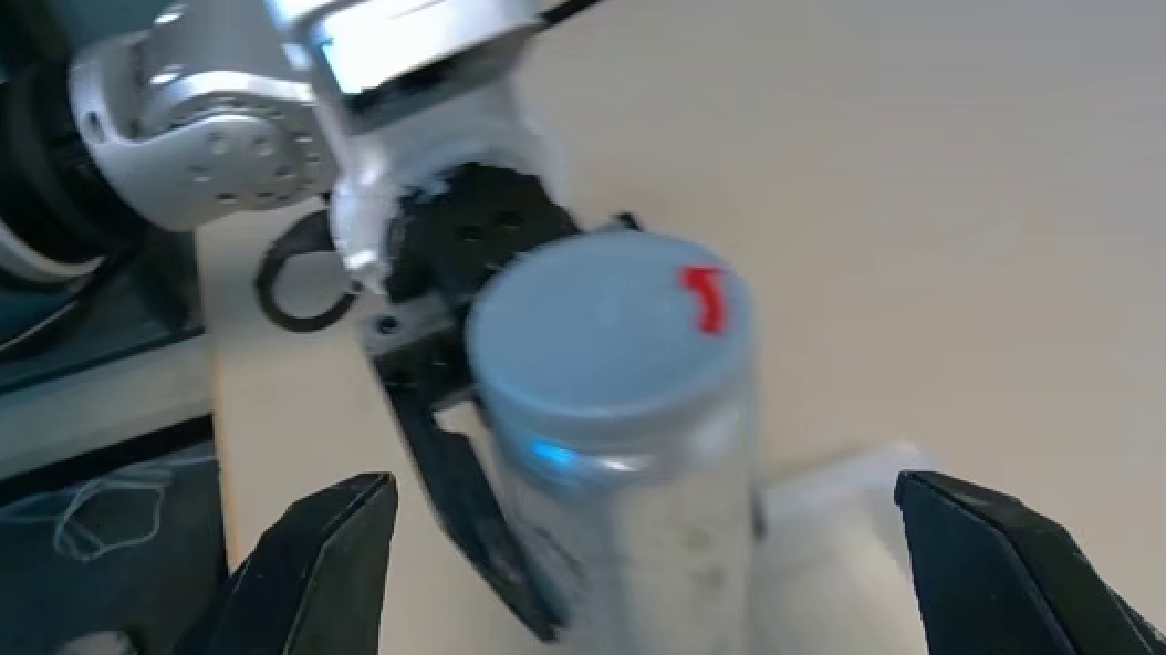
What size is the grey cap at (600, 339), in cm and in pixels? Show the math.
True span ~ 4.7 cm
Endpoints: (469, 358), (752, 317)
Apparent span = sqrt((752 - 469)**2 + (358 - 317)**2) = 286 px
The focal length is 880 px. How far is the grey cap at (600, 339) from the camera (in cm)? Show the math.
Distance from the camera = focal length * true span / apparent span = 880 * 4.7 / 286 = 14.5 cm
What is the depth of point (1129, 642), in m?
0.082
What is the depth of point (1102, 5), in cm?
59.7
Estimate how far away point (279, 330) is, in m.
0.439
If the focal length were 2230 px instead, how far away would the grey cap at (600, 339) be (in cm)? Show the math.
Distance from the camera = focal length * true span / apparent span = 2230 * 4.7 / 286 = 36.6 cm
